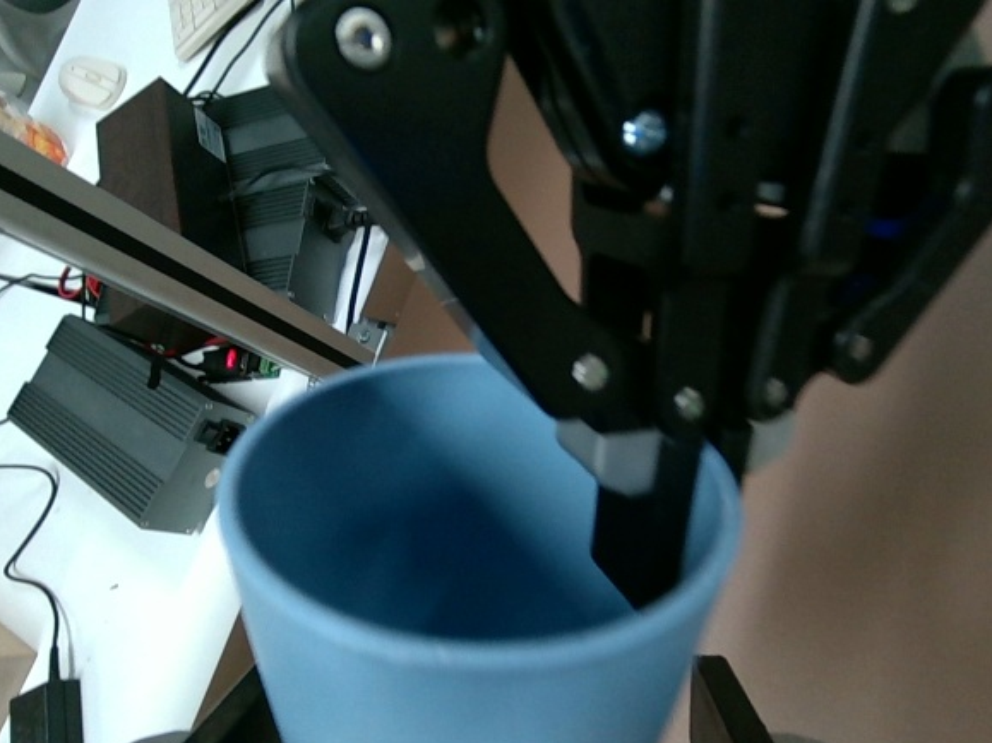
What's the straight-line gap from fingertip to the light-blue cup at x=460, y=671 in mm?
87 mm
